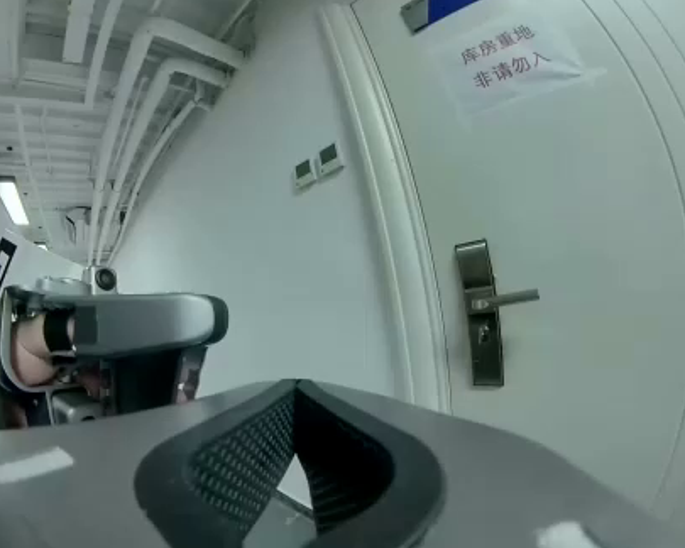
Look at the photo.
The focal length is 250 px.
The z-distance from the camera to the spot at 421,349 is 63 centimetres.
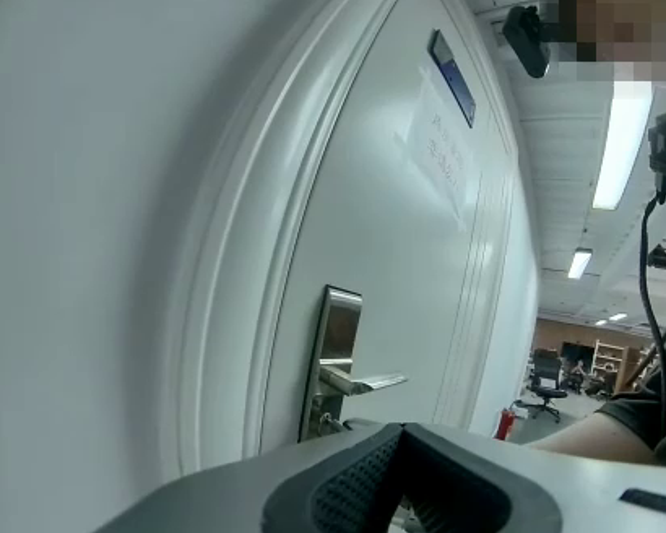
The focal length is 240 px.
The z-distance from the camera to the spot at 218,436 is 22 centimetres.
